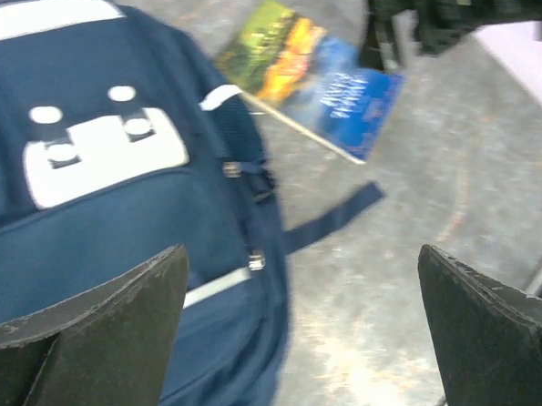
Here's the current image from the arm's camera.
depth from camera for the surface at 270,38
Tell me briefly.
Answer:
The range from the camera to the surface at 270,38 is 49.5 cm.
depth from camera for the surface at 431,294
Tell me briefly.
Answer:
The range from the camera to the surface at 431,294 is 13.0 cm.
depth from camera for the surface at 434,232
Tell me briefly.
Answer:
The range from the camera to the surface at 434,232 is 45.5 cm.
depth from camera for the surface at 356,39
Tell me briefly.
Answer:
The range from the camera to the surface at 356,39 is 52.3 cm.
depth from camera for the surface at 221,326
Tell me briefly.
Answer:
The range from the camera to the surface at 221,326 is 30.7 cm.
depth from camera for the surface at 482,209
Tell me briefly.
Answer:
The range from the camera to the surface at 482,209 is 47.5 cm.
